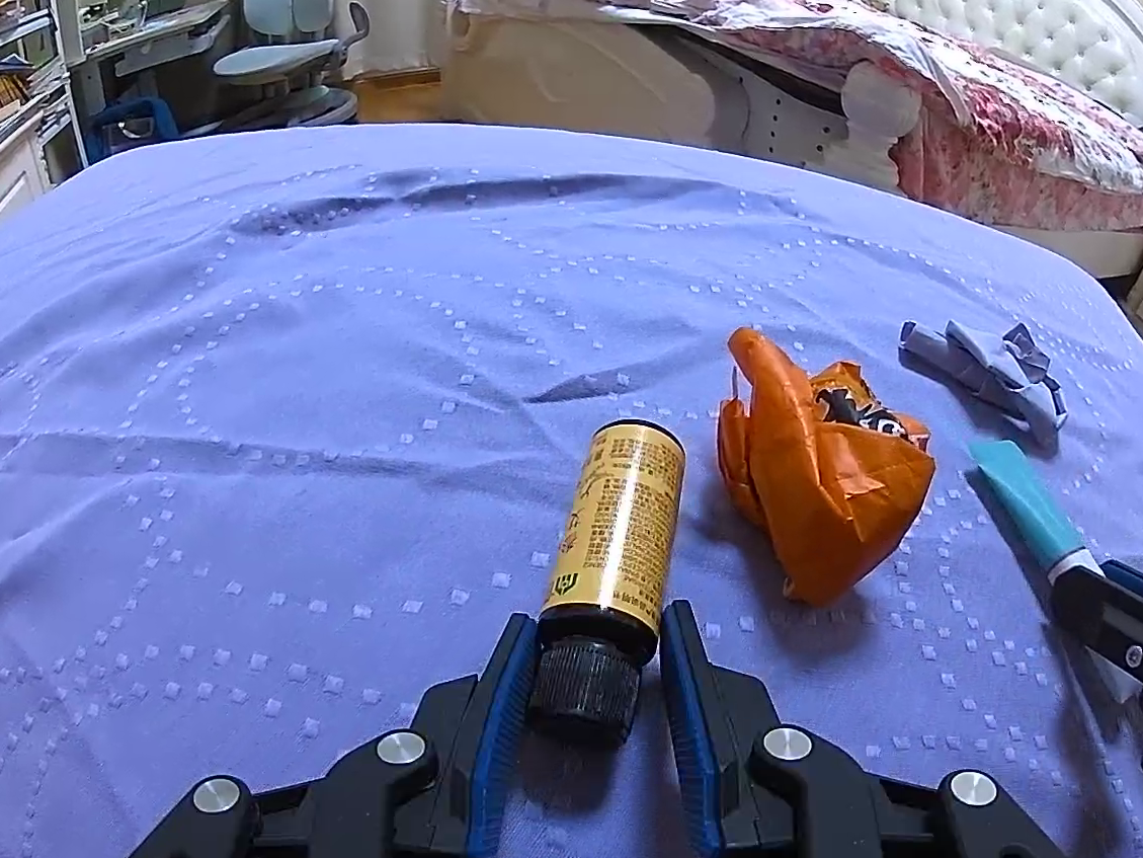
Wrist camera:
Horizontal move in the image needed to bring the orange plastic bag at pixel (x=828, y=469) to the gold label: left.
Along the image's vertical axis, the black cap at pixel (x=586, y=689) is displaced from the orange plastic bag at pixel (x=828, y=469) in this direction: down.
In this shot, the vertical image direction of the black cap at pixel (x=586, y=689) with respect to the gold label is down.
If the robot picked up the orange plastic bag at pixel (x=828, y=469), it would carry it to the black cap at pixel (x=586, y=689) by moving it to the left in the frame.
